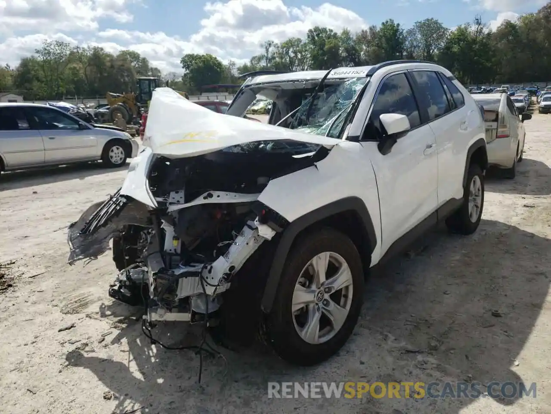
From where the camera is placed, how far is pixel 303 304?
2.74 metres

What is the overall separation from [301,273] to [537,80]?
85.9 m

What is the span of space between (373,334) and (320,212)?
1.13 metres

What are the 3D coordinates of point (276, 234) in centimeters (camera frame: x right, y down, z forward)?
(0, 17, 262)

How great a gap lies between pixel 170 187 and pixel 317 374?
1603 millimetres

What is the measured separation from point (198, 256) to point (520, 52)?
86.2m

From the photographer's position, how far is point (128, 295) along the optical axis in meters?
3.43

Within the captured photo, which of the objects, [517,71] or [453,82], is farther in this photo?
[517,71]

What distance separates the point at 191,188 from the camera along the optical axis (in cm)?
303

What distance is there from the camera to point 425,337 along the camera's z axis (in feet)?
10.4

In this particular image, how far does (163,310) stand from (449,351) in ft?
6.38

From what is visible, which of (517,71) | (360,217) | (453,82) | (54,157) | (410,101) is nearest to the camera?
(360,217)

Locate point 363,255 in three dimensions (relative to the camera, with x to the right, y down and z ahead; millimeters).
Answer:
(650, 359, 3195)

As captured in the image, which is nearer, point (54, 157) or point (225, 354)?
point (225, 354)

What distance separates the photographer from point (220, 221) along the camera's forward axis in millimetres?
2842

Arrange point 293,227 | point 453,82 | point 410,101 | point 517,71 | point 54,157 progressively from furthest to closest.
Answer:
1. point 517,71
2. point 54,157
3. point 453,82
4. point 410,101
5. point 293,227

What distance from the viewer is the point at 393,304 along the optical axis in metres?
3.68

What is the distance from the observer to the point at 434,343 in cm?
309

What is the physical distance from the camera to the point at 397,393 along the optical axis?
103 inches

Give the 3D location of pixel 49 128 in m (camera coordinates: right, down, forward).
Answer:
(-5.24, -1.82, 10.07)

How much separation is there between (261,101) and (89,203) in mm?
4143

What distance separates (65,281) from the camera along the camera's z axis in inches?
171

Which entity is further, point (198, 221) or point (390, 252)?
point (390, 252)
